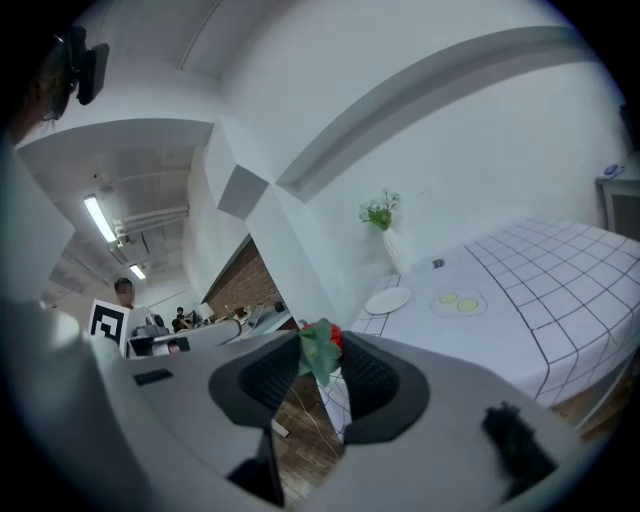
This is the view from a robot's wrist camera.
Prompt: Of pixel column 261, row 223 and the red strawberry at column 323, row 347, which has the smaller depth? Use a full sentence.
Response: Of pixel column 261, row 223 and the red strawberry at column 323, row 347, the lower depth value goes to the red strawberry at column 323, row 347.

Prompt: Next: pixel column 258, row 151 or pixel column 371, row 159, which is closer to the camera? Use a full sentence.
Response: Measured from the camera, the closer of pixel column 258, row 151 and pixel column 371, row 159 is pixel column 371, row 159.

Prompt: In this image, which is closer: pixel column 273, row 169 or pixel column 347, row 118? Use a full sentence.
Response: In the comparison between pixel column 273, row 169 and pixel column 347, row 118, the closer to the camera is pixel column 347, row 118.

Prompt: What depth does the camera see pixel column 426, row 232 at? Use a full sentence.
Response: The range from the camera to pixel column 426, row 232 is 57.4 cm.

